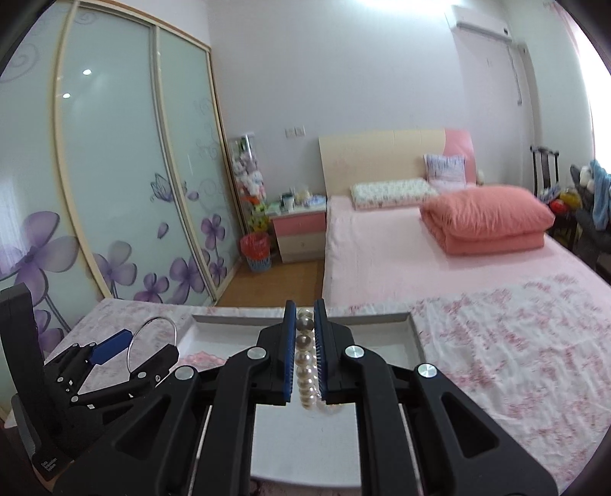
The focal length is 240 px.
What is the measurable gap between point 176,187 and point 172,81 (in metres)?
0.837

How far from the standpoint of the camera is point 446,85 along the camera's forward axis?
1.505 metres

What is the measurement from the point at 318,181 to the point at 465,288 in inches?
63.99

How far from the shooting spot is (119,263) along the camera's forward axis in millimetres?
881

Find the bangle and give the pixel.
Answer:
(153,336)

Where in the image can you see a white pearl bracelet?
(306, 378)

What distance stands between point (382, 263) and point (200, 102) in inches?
74.15

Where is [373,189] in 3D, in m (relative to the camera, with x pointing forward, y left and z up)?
(1.756, -0.535, 0.460)

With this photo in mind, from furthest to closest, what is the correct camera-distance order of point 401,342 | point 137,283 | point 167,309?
point 137,283 > point 167,309 > point 401,342

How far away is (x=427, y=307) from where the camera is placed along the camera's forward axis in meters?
0.309

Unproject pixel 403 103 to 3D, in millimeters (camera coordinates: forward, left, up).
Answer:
(1678, -868, 1278)

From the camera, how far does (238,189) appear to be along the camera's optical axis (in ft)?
6.703

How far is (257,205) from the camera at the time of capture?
2.049m

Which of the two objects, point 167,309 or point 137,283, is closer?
point 167,309

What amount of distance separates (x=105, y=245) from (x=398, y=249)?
140.8 centimetres

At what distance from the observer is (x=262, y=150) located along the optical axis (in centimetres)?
201.9

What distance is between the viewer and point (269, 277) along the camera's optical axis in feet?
6.224

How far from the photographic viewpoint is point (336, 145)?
6.154ft

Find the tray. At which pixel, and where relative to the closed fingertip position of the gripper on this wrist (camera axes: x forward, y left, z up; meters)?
(405,332), offset (0.134, -0.124, -0.070)

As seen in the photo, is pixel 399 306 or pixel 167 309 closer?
pixel 399 306
